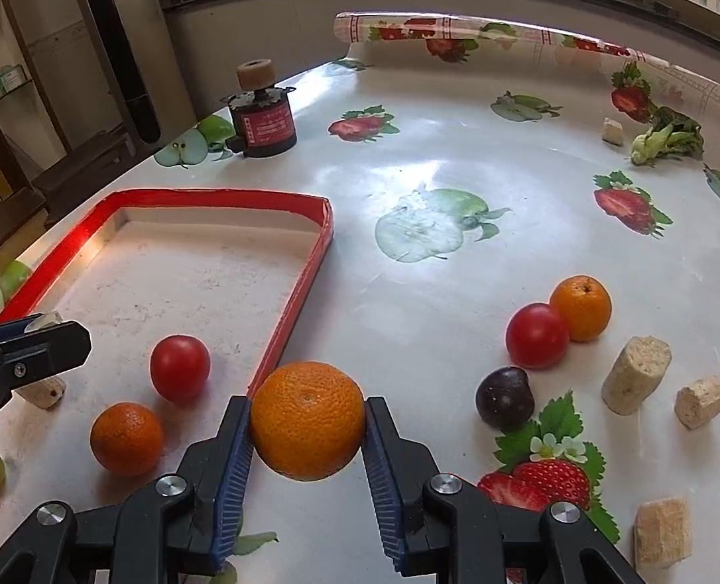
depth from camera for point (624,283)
In camera coordinates, point (624,283) has a depth of 22.7 centimetres.

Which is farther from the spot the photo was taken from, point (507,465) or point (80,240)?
Between point (507,465) and point (80,240), the one lying at greater depth is point (80,240).

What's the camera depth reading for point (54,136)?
From where the picture was taken, point (54,136) is about 145.2 centimetres away.

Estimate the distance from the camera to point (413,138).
From the look of it, point (413,138) is 36.9 centimetres from the camera.

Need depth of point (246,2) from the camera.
The z-distance from the camera to point (246,2) is 136.4 centimetres.

